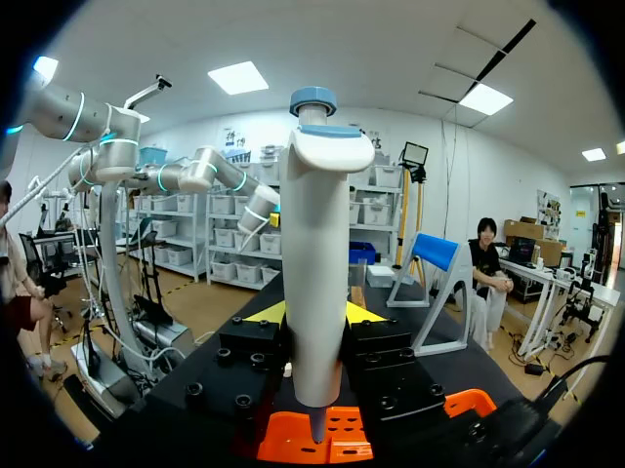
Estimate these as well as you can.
**Question:** What's the depth to the surface at (432,100)? Answer in a sentence.
**Answer:** It's roughly 2.00 metres from the lens.

**Question:** Give an estimate of the distance between the surface at (338,100) and the surface at (184,270). Tell me briefly.
**Answer:** Somewhere around 3.30 metres.

**Question:** Which object, the surface at (244,66) or the surface at (297,402), has more distance to the camera? Tell me briefly.
**Answer:** Looks like the surface at (244,66).

**Question:** The surface at (364,205) is how far from the camera? Answer in a sentence.
**Answer:** The surface at (364,205) sits about 2.14 metres away.

**Question:** What's the range from the camera to the surface at (184,270)? Answer in a sentence.
**Answer:** It's 2.56 metres away.

**Question:** Give the depth of the surface at (431,265) relative to the camera. Tell me briefly.
**Answer:** About 2.58 metres.

**Question:** I want to know how far the surface at (244,66) is from the surface at (364,205). Tell me briefly.
**Answer:** Roughly 2.04 metres.

**Question:** The surface at (338,100) — depth? Tell me briefly.
**Answer:** Depth: 2.47 metres.

